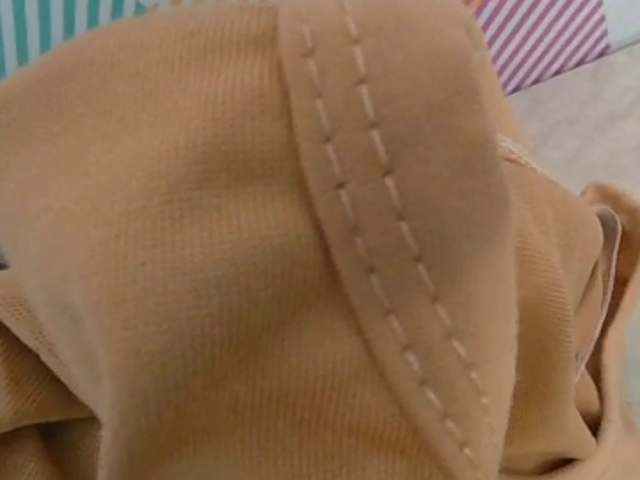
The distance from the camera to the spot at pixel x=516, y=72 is 37.1 centimetres.
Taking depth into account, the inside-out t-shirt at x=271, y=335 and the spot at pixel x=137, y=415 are 1.4 centimetres apart.
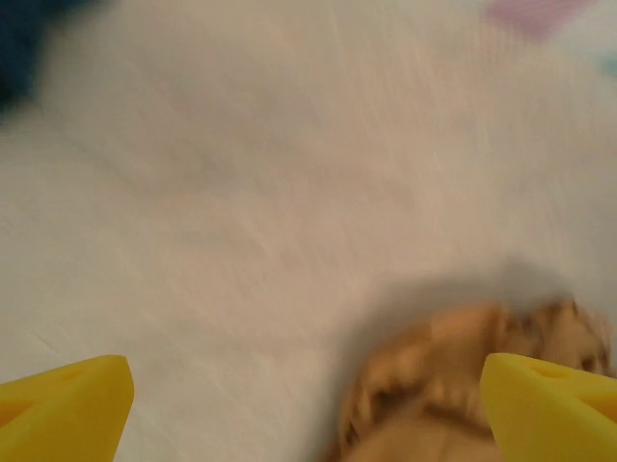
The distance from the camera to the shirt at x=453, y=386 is 23.1 centimetres.
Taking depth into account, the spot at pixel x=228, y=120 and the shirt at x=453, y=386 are 23.0 centimetres apart.
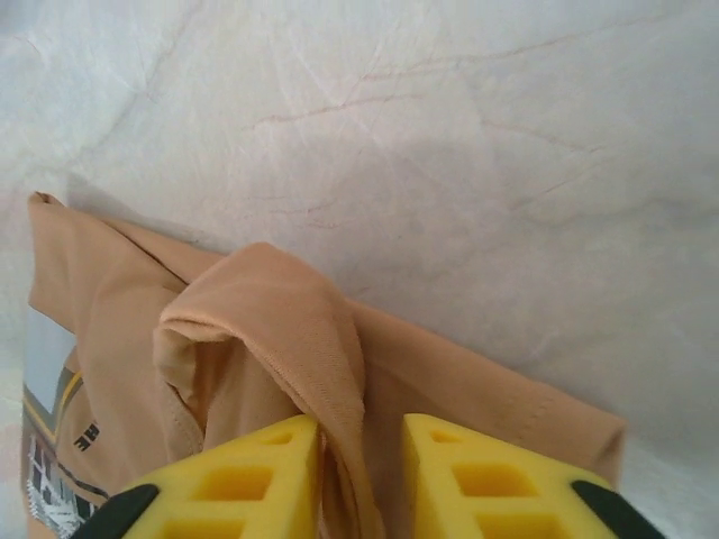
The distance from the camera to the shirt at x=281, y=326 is 9.6 centimetres.
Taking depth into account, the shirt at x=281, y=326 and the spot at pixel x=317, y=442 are 2.6 centimetres apart.
